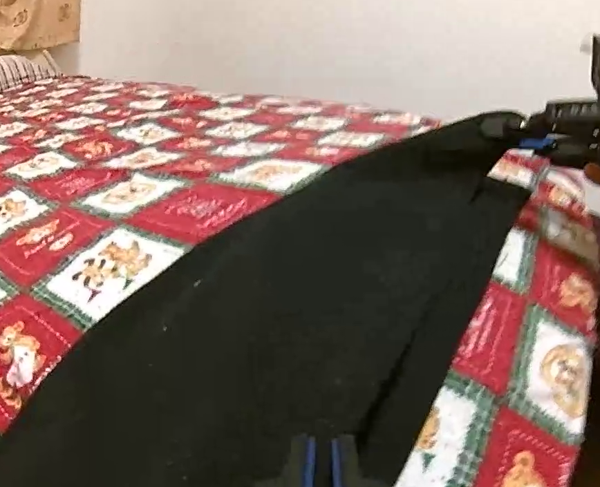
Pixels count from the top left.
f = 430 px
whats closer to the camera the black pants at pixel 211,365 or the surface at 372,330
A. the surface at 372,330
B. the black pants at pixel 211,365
B. the black pants at pixel 211,365
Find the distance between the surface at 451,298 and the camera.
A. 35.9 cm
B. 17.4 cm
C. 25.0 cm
C. 25.0 cm
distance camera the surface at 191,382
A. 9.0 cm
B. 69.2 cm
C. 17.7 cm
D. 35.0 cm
C. 17.7 cm
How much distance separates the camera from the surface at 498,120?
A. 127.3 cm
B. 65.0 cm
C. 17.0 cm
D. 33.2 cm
D. 33.2 cm
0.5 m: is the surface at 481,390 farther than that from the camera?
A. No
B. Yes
A. No
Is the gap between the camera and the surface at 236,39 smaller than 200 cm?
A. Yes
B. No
A. Yes
